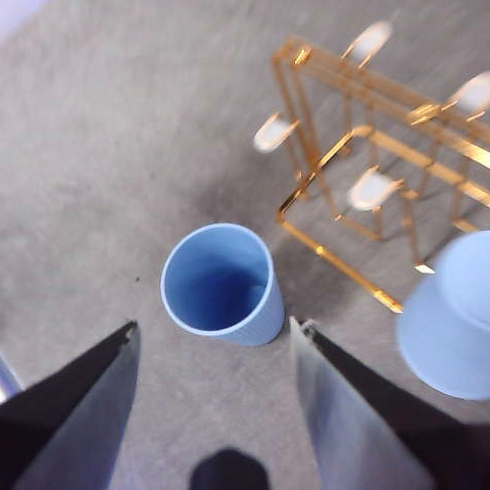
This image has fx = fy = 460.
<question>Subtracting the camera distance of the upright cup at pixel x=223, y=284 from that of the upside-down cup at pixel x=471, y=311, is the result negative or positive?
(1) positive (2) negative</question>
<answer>2</answer>
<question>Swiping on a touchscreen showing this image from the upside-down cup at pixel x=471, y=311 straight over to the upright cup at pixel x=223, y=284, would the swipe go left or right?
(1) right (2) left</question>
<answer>2</answer>
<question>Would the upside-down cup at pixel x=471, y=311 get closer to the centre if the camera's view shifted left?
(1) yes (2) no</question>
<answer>2</answer>
